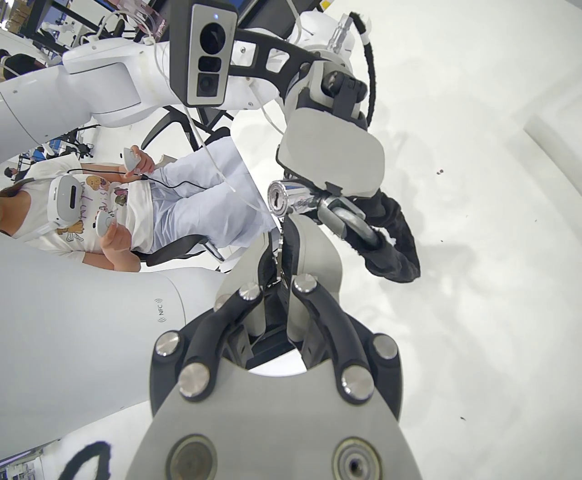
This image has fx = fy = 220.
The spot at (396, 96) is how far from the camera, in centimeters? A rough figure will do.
~37 centimeters

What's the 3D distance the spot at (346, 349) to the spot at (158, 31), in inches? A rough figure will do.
~45 inches

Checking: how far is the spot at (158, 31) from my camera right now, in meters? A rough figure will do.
~0.74 meters

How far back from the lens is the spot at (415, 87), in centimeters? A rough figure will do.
~35 centimeters

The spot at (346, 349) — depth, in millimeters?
~65 millimeters

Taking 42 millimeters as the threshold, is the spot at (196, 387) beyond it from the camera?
yes

